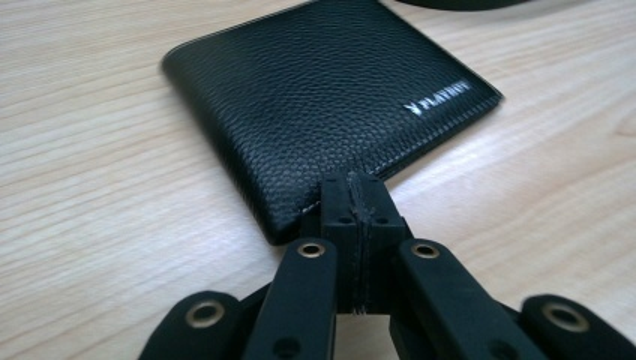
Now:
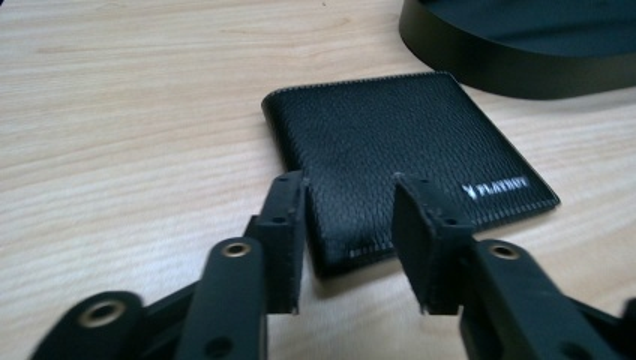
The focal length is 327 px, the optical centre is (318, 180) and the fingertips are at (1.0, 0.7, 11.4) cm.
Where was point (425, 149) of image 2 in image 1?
[357, 75]
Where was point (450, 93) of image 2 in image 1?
[371, 9]
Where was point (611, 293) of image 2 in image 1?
[547, 197]
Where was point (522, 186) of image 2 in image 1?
[464, 90]
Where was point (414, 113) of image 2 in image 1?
[336, 39]
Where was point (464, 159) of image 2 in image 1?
[400, 77]
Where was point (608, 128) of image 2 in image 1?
[555, 31]
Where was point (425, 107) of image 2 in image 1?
[346, 30]
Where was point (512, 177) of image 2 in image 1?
[452, 83]
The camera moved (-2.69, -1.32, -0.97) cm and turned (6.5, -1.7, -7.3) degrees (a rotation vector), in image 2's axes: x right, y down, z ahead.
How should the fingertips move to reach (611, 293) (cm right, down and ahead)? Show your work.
Same point in image 1: (547, 197)
Lens distortion: small
Without the rotation = (547, 197) rotated by (-6.5, 1.7, 7.3) degrees = (559, 266)
Shift in x = 559 - 611 = -52 px
Pixels from centre = 559 - 318 = 241 px
Depth = (focal length · move right - pixels from centre · move ahead) / shift = (327 · (-2.69) - 241 · (-0.97)) / (-52) = (-879.63 - (-233.77)) / (-52) = -645.86 / (-52) = 12.4 cm
Right of the camera = (x - centre x) · depth / focal length = (611 - 318) · 12.4 / 327 = 11.1 cm
Down from the camera = (y - centre y) · depth / focal length = (293 - 180) · 12.4 / 327 = 4.3 cm
From the fingertips = (right, down, depth) - fingertips = (11.1, 4.3, 12.4) - (1.0, 0.7, 11.4) = (10.1, 3.6, 1.0) cm
Between the fingers? no
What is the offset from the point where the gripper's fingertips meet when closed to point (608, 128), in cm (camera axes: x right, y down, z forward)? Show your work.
Same point in image 1: (555, 31)
Lens distortion: small
Without the rotation = (555, 31) rotated by (-6.5, 1.7, 7.3) degrees = (575, 102)
Shift in x = 575 - 608 = -33 px
Pixels from centre = 575 - 318 = 257 px
Depth = (focal length · move right - pixels from centre · move ahead) / shift = (327 · (-2.69) - 257 · (-0.97)) / (-33) = (-879.63 - (-249.29)) / (-33) = -630.34 / (-33) = 19.1 cm
Right of the camera ≈ 17.1 cm
Down from the camera ≈ -3.1 cm
From the fingertips = (right, down, depth) - fingertips = (17.1, -3.1, 19.1) - (1.0, 0.7, 11.4) = (16.1, -3.8, 7.7) cm
Between the fingers? no
